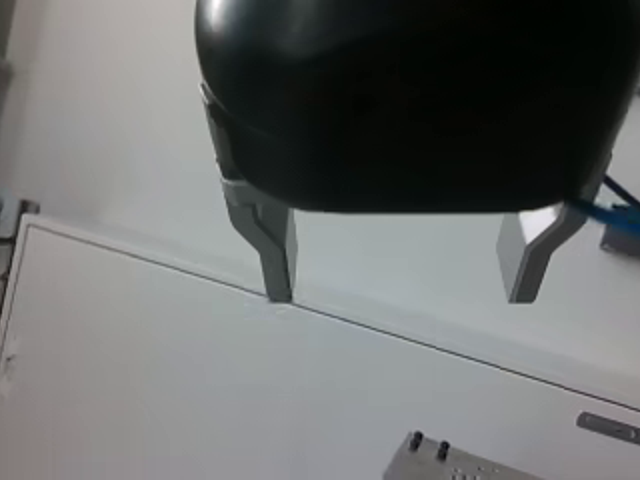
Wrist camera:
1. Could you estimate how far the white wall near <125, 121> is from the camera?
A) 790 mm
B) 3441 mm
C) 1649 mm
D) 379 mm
C
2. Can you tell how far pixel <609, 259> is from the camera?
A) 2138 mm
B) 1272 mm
B
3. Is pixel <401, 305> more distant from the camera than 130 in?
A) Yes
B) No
B
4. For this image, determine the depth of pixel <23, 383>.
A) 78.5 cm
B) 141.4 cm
B
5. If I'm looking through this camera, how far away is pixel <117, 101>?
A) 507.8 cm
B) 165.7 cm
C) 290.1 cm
B
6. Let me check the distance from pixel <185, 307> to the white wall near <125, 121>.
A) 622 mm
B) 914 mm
A
